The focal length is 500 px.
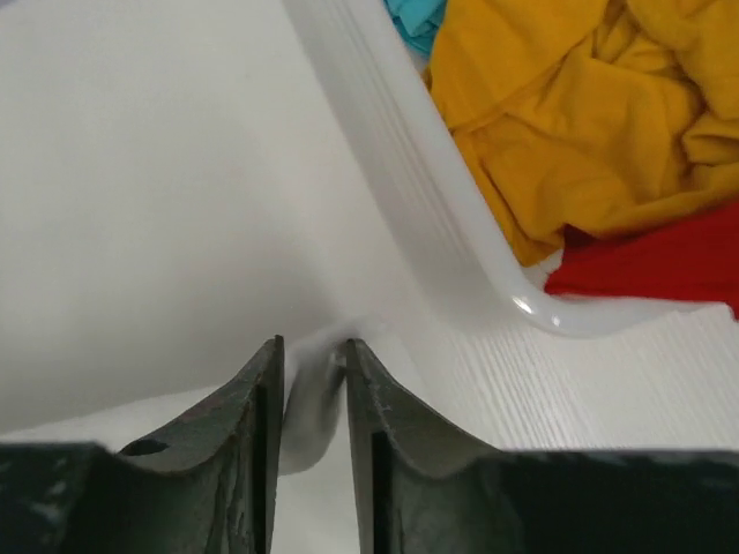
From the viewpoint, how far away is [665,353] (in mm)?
301

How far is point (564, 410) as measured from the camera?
0.983ft

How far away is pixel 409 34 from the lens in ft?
1.03

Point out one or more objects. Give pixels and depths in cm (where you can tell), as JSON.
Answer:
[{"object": "teal cloth", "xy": [410, 17]}, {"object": "red cloth", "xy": [715, 248], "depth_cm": 21.1}]

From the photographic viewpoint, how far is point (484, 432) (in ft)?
0.98

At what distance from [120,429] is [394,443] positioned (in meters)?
0.30

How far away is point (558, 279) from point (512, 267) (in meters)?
0.03

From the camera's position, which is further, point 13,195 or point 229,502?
point 13,195

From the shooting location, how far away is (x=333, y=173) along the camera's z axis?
32.6 cm

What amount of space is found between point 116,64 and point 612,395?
396 mm

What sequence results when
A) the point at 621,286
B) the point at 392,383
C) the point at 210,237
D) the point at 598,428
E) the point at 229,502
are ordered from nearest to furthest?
the point at 229,502, the point at 392,383, the point at 621,286, the point at 598,428, the point at 210,237

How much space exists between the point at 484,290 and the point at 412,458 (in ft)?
0.84

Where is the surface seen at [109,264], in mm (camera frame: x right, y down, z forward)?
(-178, -8, 326)

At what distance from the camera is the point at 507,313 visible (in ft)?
1.01

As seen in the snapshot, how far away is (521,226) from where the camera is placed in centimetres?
29.6

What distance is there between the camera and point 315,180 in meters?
0.33

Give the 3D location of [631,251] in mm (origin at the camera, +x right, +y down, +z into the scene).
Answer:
(115, -11, 230)

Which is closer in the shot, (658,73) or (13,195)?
(658,73)
